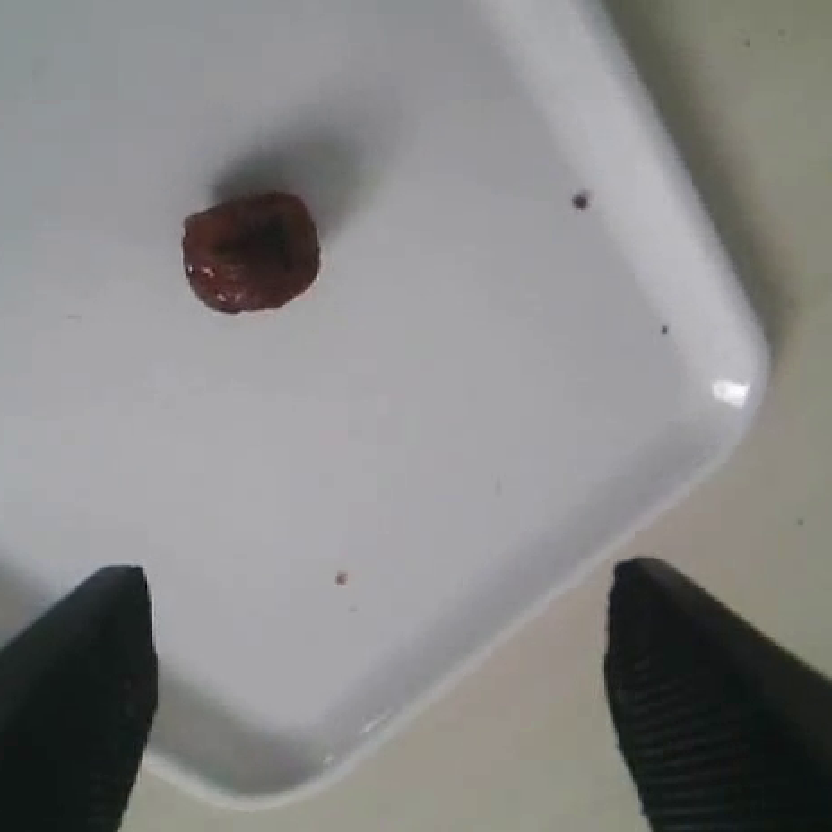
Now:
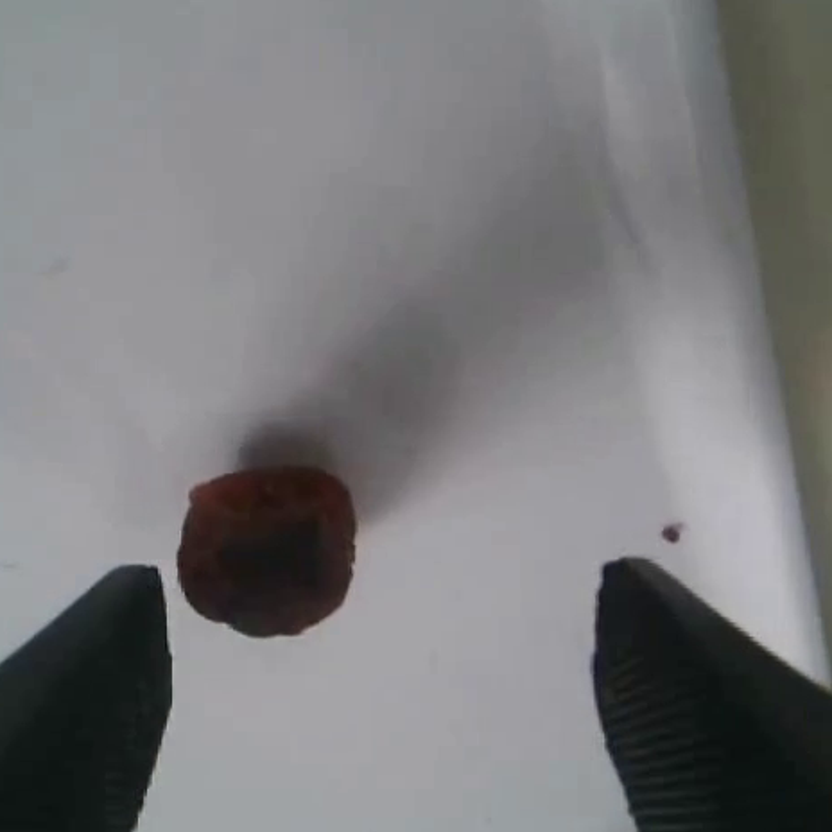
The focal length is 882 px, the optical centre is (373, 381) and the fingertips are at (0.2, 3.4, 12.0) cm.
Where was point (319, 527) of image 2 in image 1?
[284, 220]
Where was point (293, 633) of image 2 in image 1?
[277, 307]
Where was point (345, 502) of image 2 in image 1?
[303, 210]
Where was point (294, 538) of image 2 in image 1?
[267, 229]
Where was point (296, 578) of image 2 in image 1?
[274, 259]
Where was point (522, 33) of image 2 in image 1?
out of view
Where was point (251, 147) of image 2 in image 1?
out of view
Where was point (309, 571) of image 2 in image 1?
[282, 251]
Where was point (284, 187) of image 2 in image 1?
out of view
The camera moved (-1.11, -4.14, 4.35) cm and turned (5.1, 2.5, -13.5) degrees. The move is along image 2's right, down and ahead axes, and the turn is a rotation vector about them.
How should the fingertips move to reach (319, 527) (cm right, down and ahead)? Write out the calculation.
Match in image 1: (284, 220)
Lens distortion: small
Without the rotation = (284, 220) rotated by (-5.1, -2.5, 13.5) degrees = (277, 278)
Disparity in y = 278 - 527 = -249 px
Pixels from centre = 278 - 381 = -103 px
Depth = (focal length * move down - pixels from centre * move ahead) / disparity = (882 * (-4.14) - (-103) * 4.35) / (-249) = (-3651.48 - (-448.05)) / (-249) = -3203.43 / (-249) = 12.9 cm
Right of the camera = (x - centre x) * depth / focal length = (319 - 373) * 12.9 / 882 = -0.8 cm
Down from the camera = (y - centre y) * depth / focal length = (527 - 381) * 12.9 / 882 = 2.1 cm
From the fingertips = (right, down, depth) - fingertips = (-0.8, 2.1, 12.9) - (0.2, 3.4, 12.0) = (-1.0, -1.3, 0.9) cm
Between the fingers? maybe
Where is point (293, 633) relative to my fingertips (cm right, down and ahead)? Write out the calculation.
Match in image 1: (277, 307)
Lens distortion: small
Without the rotation = (277, 307) rotated by (-5.1, -2.5, 13.5) degrees = (250, 360)
Disparity in y = 360 - 633 = -273 px
Pixels from centre = 360 - 381 = -21 px
Depth = (focal length * move down - pixels from centre * move ahead) / disparity = (882 * (-4.14) - (-21) * 4.35) / (-273) = (-3651.48 - (-91.35)) / (-273) = -3560.13 / (-273) = 13.0 cm
Right of the camera = (x - centre x) * depth / focal length = (293 - 373) * 13.0 / 882 = -1.2 cm
Down from the camera = (y - centre y) * depth / focal length = (633 - 381) * 13.0 / 882 = 3.7 cm
From the fingertips = (right, down, depth) - fingertips = (-1.2, 3.7, 13.0) - (0.2, 3.4, 12.0) = (-1.4, 0.3, 1.0) cm
Between the fingers? maybe
